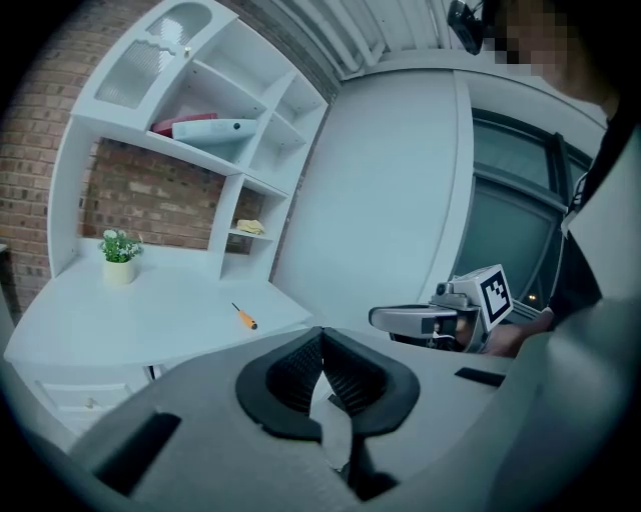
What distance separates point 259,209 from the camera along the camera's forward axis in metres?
1.001

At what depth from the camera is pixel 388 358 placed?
5.8 cm

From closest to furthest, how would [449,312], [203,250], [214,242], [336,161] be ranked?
1. [449,312]
2. [214,242]
3. [203,250]
4. [336,161]

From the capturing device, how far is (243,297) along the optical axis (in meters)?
0.607

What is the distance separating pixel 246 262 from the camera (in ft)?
3.051

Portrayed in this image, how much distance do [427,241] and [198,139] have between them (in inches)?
43.13

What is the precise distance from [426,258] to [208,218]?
1.209 meters

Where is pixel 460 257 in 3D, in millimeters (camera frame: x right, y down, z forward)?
(905, 27, 776)

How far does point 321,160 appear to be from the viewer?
3.698 ft

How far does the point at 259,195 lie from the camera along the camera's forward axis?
95.8 centimetres

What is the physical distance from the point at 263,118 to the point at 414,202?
851 mm

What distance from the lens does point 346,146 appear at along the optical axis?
996 mm

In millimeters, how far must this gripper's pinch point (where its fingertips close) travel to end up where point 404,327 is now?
99

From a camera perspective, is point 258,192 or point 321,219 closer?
point 258,192

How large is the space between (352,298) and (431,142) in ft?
3.509

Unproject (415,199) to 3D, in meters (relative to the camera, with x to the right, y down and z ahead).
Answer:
(0.515, -0.294, 0.720)

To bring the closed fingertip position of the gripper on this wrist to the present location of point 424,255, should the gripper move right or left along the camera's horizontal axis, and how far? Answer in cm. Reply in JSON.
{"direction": "right", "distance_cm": 51.9}

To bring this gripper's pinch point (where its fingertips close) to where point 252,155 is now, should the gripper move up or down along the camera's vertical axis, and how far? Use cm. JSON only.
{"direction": "up", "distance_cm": 47.9}

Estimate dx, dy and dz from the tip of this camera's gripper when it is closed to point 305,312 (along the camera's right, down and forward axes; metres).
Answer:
(-0.075, 0.223, 0.565)

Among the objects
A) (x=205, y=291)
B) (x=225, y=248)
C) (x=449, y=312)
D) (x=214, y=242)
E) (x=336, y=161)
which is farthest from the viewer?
(x=336, y=161)

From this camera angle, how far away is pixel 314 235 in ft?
3.602

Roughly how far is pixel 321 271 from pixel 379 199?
60.1cm

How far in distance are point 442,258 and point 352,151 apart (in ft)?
3.002

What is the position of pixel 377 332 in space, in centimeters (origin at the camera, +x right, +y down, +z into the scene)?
(32.4, 45.5, 77.9)

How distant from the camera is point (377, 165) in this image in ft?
2.800

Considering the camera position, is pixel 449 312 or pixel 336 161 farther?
pixel 336 161

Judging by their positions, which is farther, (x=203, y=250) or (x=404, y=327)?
(x=203, y=250)
